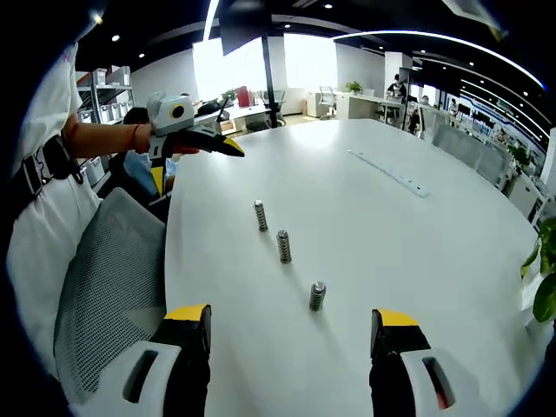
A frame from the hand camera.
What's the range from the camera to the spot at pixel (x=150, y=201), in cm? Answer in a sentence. From the lens, the spot at pixel (x=150, y=201) is about 75.1 centimeters away.
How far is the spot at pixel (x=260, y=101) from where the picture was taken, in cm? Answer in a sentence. The spot at pixel (x=260, y=101) is at a depth of 209.7 centimeters.
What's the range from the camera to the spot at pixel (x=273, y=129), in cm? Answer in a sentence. The spot at pixel (x=273, y=129) sits 81.3 centimeters from the camera.
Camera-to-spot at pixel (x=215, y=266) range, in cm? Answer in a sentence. The spot at pixel (x=215, y=266) appears at a camera distance of 27.0 centimeters.
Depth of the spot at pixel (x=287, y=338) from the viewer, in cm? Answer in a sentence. The spot at pixel (x=287, y=338) lies at roughly 18.6 centimeters from the camera.
